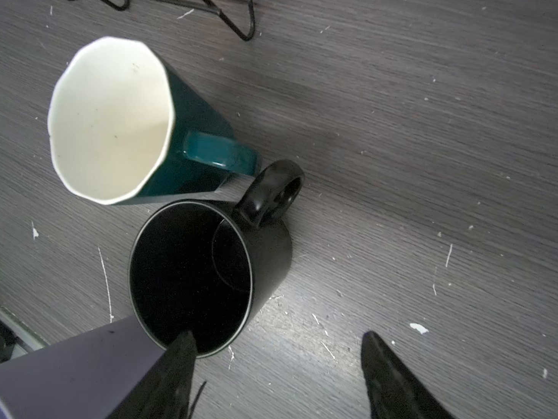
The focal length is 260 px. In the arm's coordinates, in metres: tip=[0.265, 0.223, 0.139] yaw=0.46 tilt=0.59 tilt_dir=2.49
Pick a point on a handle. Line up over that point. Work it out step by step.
Handle: pixel (220, 152)
Where the gripper would land: (326, 271)
Offset right in the image ≈ -0.043 m
Offset up in the image ≈ 0.075 m
Image right, in the arm's axes = (cos(yaw), sin(yaw)) = (cos(0.46), sin(0.46)) = (0.896, 0.444)
Image up, in the arm's axes = (-sin(yaw), cos(yaw)) = (-0.444, 0.896)
Move = offset right · image right + offset up · image up = -0.043 · (0.896, 0.444) + 0.075 · (-0.444, 0.896) = (-0.072, 0.048) m
Target = tip + move = (0.265, 0.223) + (-0.072, 0.048) = (0.193, 0.271) m
Distance to move = √((-0.072)² + 0.048²) = 0.087 m
Lined up to begin with (within 0.02 m)? 0.087 ≥ 0.02, so no
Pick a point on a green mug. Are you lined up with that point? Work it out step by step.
Green mug: pixel (113, 122)
Where the gripper would land: (326, 271)
Offset right in the image ≈ -0.132 m
Offset up in the image ≈ 0.101 m
Image right, in the arm's axes = (cos(yaw), sin(yaw)) = (cos(0.46), sin(0.46)) = (0.896, 0.444)
Image up, in the arm's axes = (-sin(yaw), cos(yaw)) = (-0.444, 0.896)
Move = offset right · image right + offset up · image up = -0.132 · (0.896, 0.444) + 0.101 · (-0.444, 0.896) = (-0.163, 0.032) m
Target = tip + move = (0.265, 0.223) + (-0.163, 0.032) = (0.102, 0.255) m
Distance to move = √((-0.163)² + 0.032²) = 0.166 m
Lined up (within 0.02 m)? 0.166 ≥ 0.02, so no
